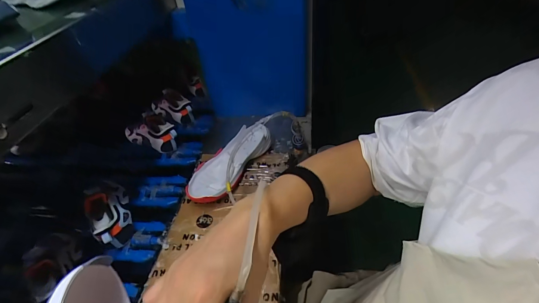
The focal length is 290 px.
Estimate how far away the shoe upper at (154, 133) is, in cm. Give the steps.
Edge pixels: (124, 130), (177, 148)
Physical size ≈ 14.8 cm
Size in the image = sqrt((177 - 124)^2 + (148 - 130)^2) = 56 px
Depth = focal length * physical size / size in the image = 290 * 14.8 / 56 = 76.6 cm
